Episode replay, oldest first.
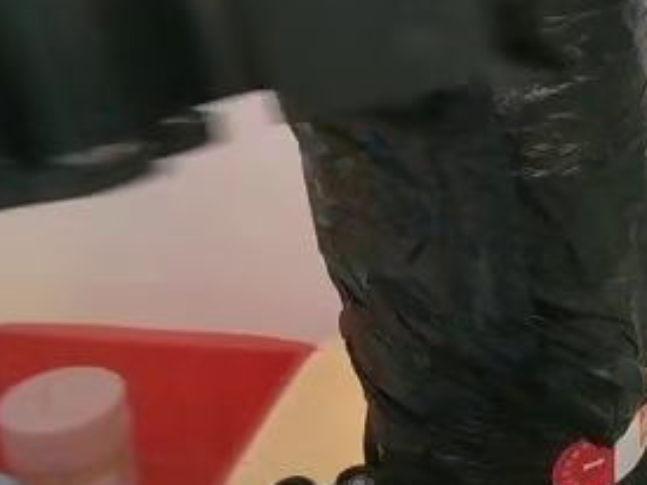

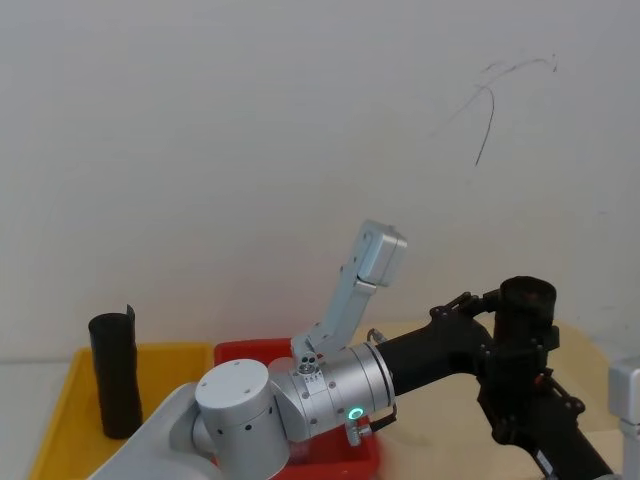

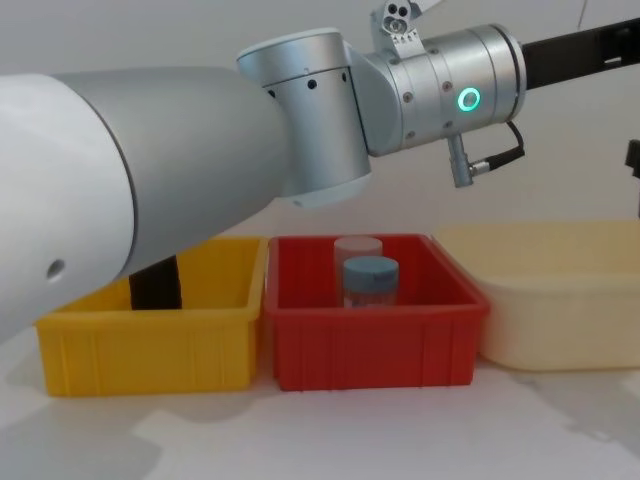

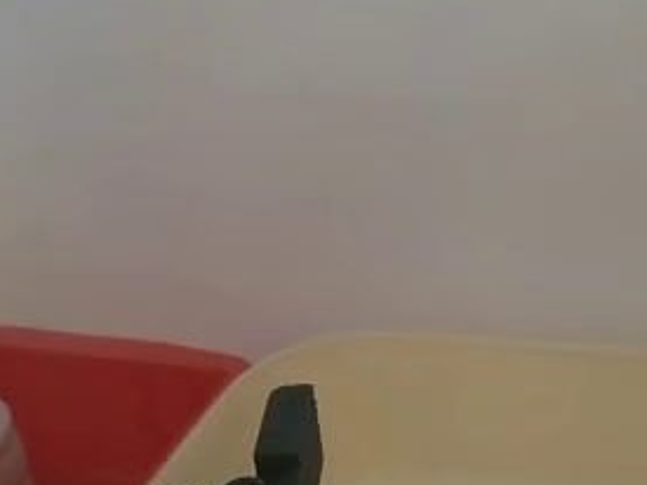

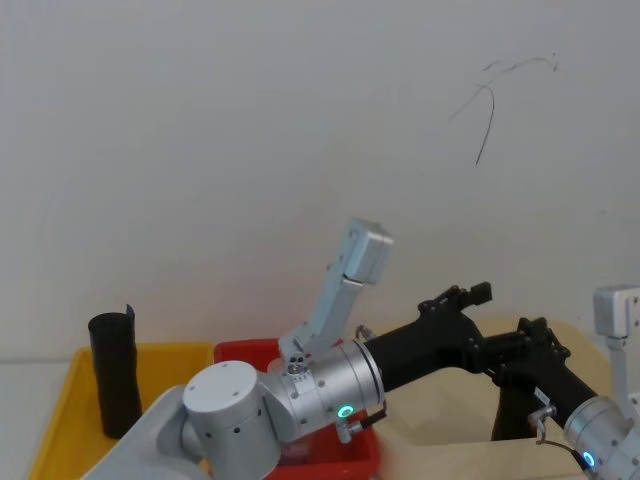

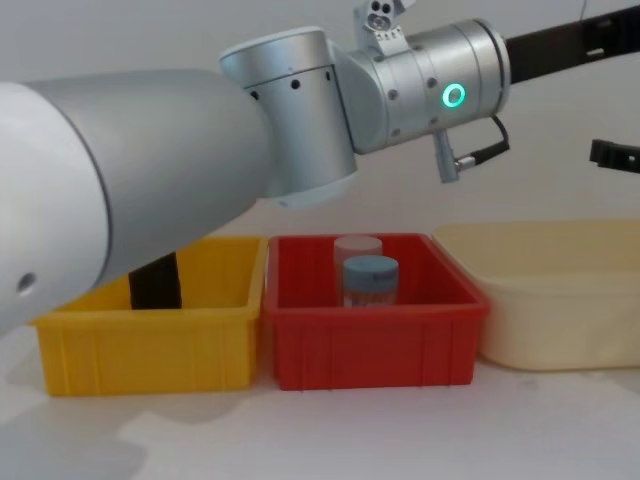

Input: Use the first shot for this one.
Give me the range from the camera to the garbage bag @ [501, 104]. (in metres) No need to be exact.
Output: 0.10 metres
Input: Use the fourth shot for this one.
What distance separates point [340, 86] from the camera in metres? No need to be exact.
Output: 0.41 metres
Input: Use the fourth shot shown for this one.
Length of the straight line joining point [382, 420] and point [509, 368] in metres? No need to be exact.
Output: 0.06 metres
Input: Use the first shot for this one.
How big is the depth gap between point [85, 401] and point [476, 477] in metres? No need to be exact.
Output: 0.27 metres
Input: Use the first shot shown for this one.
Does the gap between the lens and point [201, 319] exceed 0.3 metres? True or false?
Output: true
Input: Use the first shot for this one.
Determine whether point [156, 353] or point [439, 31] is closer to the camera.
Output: point [439, 31]
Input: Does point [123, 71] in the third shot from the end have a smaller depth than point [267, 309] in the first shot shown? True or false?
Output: true
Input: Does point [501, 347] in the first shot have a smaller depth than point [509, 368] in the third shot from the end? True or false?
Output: true
